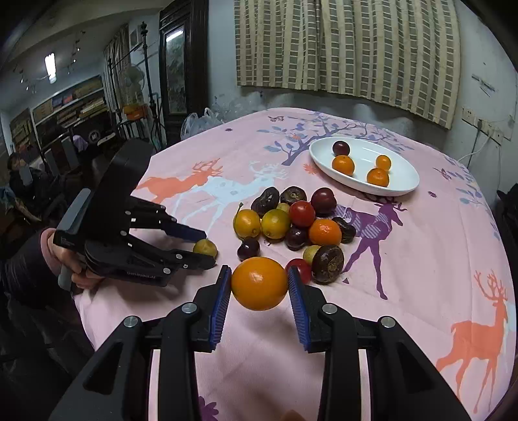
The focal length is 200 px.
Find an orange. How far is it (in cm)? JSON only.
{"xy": [259, 283], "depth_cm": 10.4}
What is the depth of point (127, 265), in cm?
13.5
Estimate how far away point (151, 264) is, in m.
0.16
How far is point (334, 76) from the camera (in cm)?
78.8
